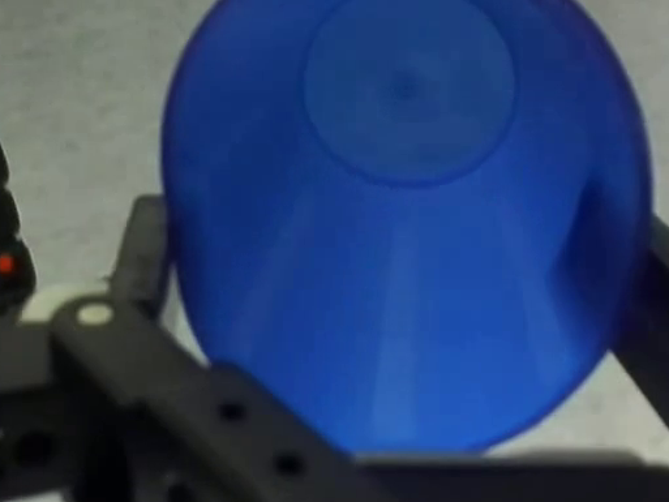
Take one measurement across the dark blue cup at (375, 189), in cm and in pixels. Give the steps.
Real span ≈ 7.4 cm
Edge pixels: (163, 189), (651, 189)
Span in the image = 651 - 163 = 488 px
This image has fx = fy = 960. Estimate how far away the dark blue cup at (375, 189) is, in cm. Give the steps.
Depth = focal length × real span / span in the image = 960 × 7.4 / 488 = 14.6 cm
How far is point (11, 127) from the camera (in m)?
0.997
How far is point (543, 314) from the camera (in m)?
0.149
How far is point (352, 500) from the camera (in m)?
0.079
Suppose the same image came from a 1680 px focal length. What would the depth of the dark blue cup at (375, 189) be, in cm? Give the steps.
Depth = focal length × real span / span in the image = 1680 × 7.4 / 488 = 25.5 cm
